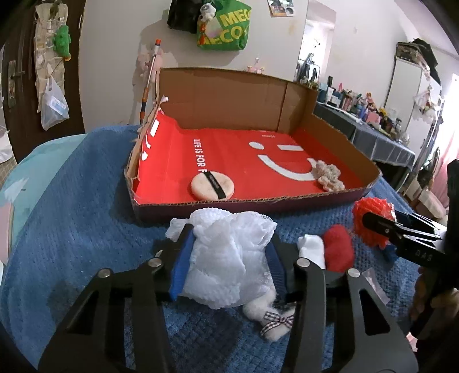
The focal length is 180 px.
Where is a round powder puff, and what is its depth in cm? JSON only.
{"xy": [203, 190], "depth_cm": 20.6}
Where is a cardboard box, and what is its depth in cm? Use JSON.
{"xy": [254, 101], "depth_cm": 36.4}
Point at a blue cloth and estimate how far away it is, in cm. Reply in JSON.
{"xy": [82, 228], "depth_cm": 14.2}
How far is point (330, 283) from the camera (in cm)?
6.1
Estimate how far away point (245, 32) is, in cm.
81.0
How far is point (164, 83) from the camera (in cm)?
29.5
